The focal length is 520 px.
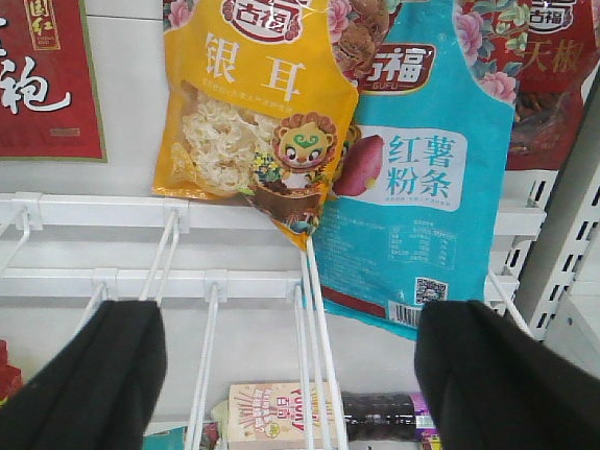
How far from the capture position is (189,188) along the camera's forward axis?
1.700 feet

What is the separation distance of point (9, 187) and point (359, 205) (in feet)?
1.18

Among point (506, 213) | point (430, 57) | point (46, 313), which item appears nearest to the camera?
point (430, 57)

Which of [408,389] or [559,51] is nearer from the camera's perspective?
[559,51]

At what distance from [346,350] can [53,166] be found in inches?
16.91

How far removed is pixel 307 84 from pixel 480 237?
0.631ft

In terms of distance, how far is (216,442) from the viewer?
2.276 ft

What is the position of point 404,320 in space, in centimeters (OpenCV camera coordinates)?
(10.1, 9.2, 50.7)

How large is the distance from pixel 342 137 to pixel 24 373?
0.53m

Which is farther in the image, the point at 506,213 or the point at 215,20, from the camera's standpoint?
the point at 506,213

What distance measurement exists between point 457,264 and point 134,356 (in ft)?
1.33

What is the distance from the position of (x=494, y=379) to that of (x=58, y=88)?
438 millimetres

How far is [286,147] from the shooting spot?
433mm

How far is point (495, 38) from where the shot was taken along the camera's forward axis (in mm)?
367

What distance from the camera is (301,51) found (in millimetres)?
390

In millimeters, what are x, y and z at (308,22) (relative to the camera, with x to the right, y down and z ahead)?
(6, -152, 380)

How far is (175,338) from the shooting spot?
2.179 feet

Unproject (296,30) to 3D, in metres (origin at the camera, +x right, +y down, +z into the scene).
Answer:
(-0.002, -0.147, 0.384)

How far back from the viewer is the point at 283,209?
46.6cm

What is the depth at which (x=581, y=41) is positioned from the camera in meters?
0.43

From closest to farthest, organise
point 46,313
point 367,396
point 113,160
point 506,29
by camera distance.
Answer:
point 506,29 → point 113,160 → point 46,313 → point 367,396

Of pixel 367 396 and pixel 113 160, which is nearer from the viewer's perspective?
pixel 113 160

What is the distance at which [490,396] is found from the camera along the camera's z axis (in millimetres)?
87
